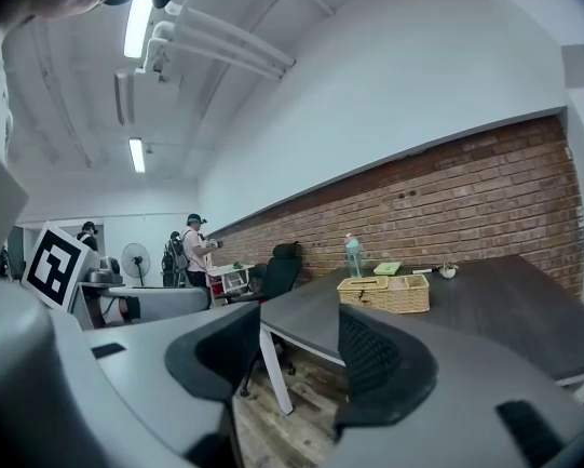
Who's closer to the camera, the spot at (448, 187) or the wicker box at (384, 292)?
The wicker box at (384, 292) is nearer the lens.
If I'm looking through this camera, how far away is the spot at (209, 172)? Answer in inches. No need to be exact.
129 in.
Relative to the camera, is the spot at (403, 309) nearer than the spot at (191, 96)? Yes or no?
yes
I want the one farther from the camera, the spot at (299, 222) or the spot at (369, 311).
The spot at (299, 222), I'd say.
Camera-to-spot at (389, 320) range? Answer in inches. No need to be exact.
3 in.
